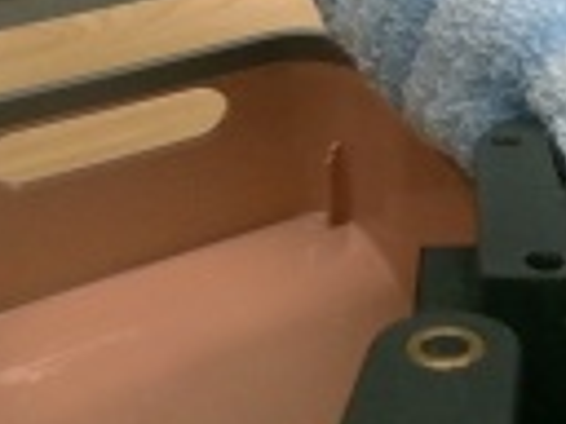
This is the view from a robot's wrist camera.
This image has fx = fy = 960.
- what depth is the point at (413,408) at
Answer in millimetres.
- 64 millimetres.
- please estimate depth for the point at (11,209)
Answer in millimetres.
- 361 millimetres.
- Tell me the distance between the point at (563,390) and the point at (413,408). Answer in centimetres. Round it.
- 2 centimetres.
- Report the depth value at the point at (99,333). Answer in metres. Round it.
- 0.37 metres.
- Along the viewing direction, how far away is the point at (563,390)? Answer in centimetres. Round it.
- 8 centimetres.
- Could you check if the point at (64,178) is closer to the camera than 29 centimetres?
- No.
